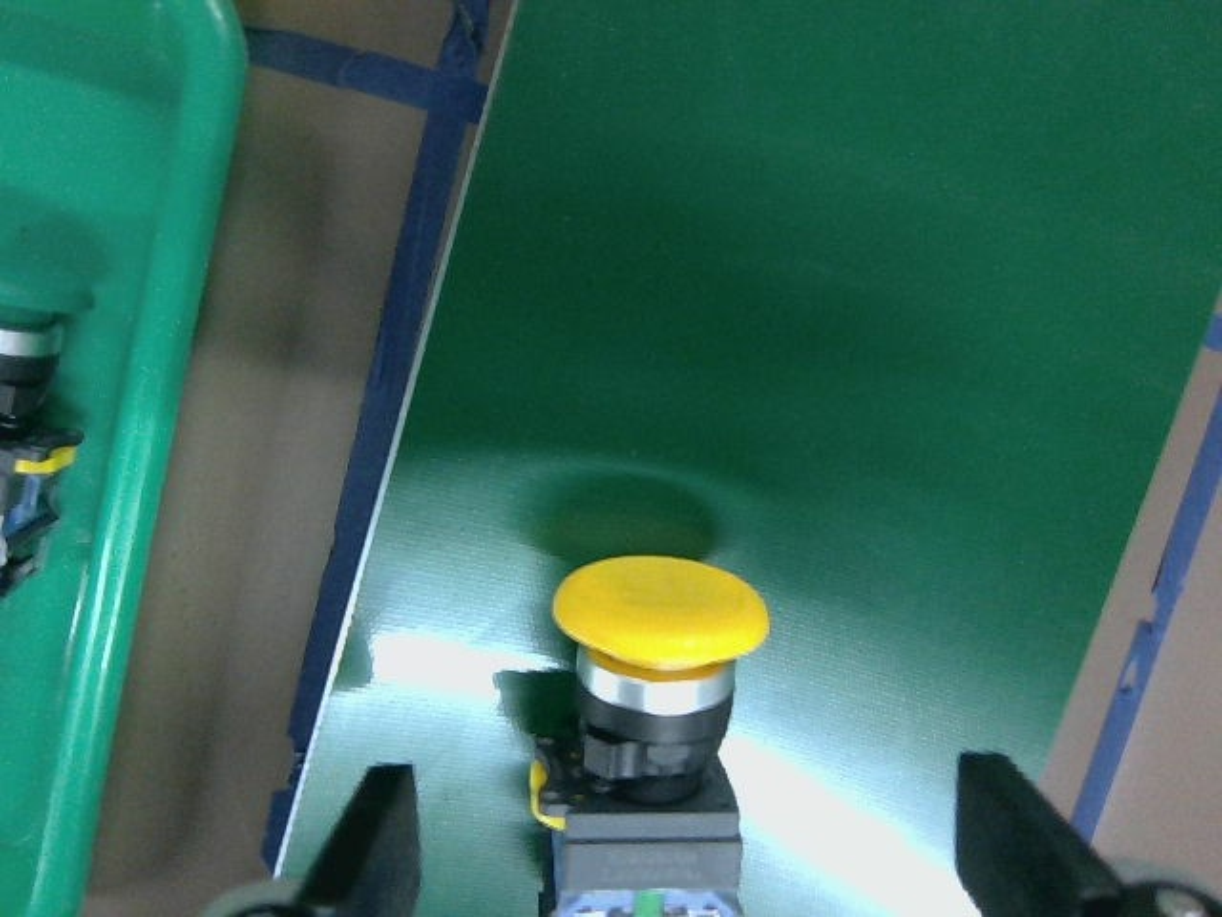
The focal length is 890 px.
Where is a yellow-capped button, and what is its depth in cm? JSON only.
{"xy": [652, 612], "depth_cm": 15.9}
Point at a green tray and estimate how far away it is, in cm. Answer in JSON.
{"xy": [121, 94], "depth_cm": 21.2}
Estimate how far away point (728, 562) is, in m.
0.18
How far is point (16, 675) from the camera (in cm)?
22.9
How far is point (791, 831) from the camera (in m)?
0.19
